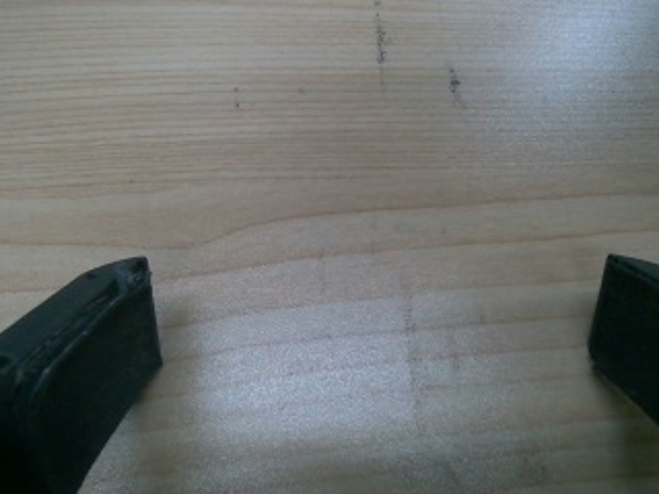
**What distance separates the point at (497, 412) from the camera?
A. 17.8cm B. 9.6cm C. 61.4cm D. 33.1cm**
B. 9.6cm

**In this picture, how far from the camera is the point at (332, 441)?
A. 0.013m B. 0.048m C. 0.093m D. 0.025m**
C. 0.093m

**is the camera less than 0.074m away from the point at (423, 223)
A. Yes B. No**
B. No

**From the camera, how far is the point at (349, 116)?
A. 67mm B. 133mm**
B. 133mm

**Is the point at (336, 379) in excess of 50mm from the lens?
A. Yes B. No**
A. Yes

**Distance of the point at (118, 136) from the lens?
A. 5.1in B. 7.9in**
A. 5.1in

